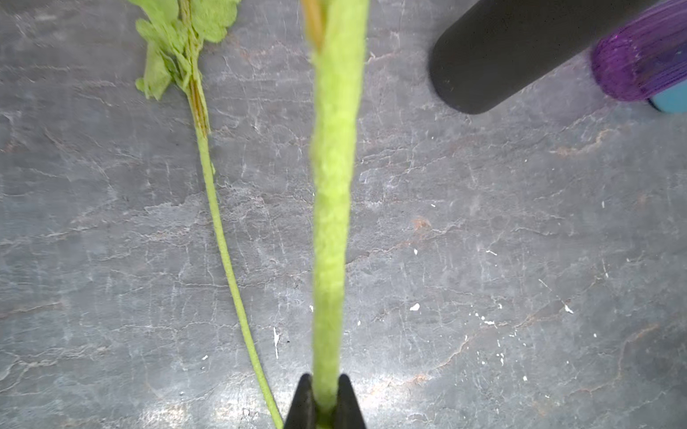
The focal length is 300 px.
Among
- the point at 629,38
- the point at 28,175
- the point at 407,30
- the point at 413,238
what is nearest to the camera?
the point at 28,175

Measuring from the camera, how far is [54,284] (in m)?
0.21

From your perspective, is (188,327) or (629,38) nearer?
(188,327)

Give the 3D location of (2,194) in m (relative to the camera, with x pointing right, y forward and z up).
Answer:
(-0.251, 0.202, 0.014)

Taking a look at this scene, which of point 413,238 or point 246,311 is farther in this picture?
point 413,238

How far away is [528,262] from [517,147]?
135 millimetres

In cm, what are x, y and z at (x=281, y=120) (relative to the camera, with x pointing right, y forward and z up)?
(-6.0, 28.1, 8.4)

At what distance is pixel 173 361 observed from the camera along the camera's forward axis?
23.2 centimetres

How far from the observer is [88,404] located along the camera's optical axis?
210 mm

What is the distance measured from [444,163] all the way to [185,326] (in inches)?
11.90

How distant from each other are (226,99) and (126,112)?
81 millimetres

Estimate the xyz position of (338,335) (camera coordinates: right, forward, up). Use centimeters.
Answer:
(-0.1, 7.8, -3.0)

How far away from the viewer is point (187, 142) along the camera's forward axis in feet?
0.82

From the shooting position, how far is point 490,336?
0.34 metres

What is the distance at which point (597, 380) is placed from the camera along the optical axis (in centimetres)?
39.8

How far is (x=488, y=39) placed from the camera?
0.904 ft

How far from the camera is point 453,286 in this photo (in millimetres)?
334

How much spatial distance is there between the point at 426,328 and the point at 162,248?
0.868ft

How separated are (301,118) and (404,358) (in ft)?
0.81

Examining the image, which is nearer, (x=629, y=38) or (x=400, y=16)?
(x=400, y=16)

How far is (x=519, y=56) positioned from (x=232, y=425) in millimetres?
386

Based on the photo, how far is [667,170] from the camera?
49.0 centimetres

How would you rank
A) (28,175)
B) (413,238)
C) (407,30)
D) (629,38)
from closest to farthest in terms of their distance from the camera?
1. (28,175)
2. (413,238)
3. (407,30)
4. (629,38)
